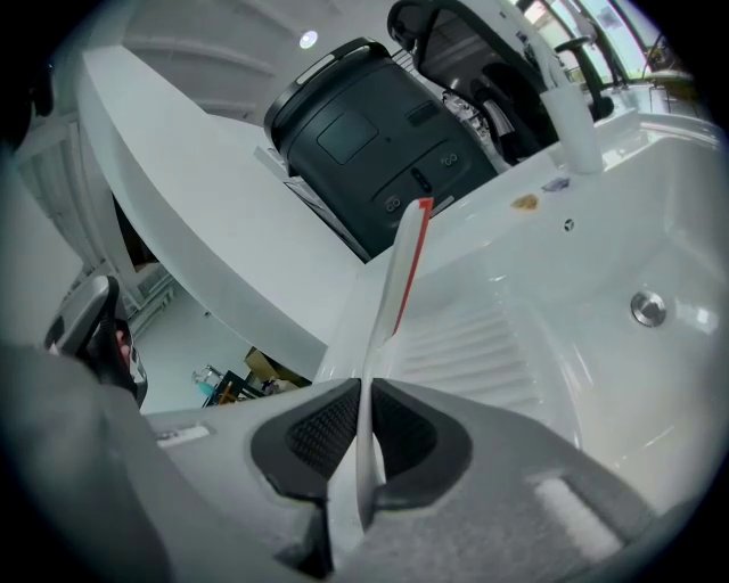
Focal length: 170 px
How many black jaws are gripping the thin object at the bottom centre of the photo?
Two black jaws are gripping it.
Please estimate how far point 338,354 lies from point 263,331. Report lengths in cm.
15.1 cm
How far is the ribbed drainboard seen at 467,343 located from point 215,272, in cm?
32.6 cm
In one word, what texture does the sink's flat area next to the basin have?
Ribbed
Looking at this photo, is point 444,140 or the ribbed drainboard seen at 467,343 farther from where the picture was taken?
point 444,140
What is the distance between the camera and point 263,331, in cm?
27.0 cm
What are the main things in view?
In view are a white sink with a metal drain, a large dark boxy object, a black chair, a white upright post on the sink's rim, two small items on the rim, and a thin white object with a red edge held by a gripper.
